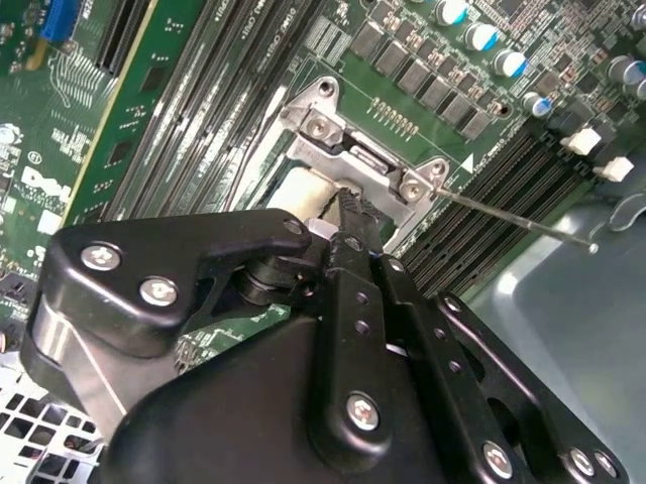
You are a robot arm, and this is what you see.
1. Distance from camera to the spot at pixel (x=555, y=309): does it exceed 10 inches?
No.
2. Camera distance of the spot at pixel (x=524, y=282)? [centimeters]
18.5 centimeters.
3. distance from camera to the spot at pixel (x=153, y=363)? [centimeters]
6.7 centimeters.
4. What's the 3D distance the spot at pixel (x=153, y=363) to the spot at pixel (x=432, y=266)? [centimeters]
14.6 centimeters.
